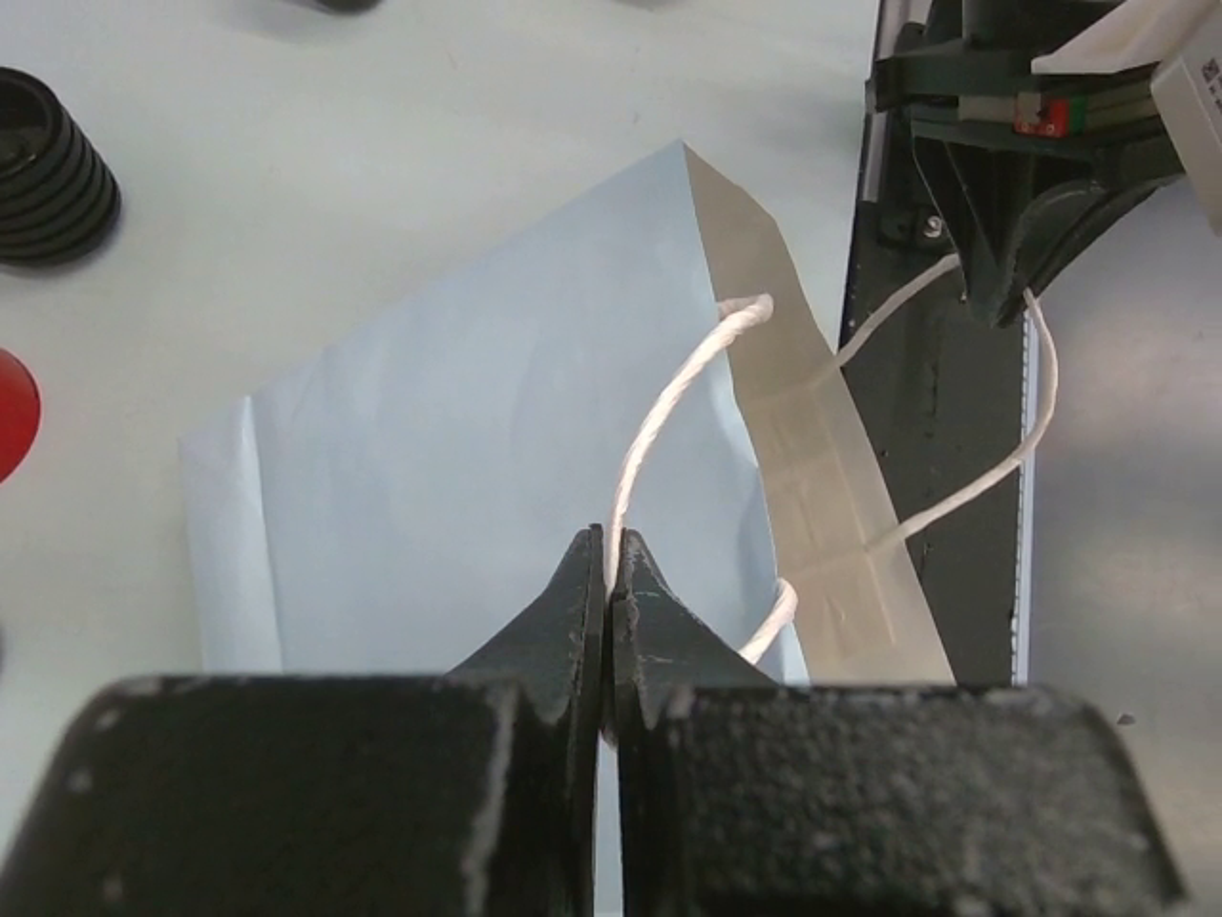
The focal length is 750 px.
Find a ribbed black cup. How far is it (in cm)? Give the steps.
Position in the image: (58, 186)
Edge pixels: (60, 104), (60, 262)
Apparent size = 262 - 104 = 158 px
True size ≈ 8.8 cm
Depth = focal length · true size / apparent size = 750 · 8.8 / 158 = 41.8 cm
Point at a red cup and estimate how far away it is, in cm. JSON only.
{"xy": [20, 392], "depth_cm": 41.5}
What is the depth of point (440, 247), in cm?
48.4
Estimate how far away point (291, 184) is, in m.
0.490
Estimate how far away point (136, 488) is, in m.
0.421
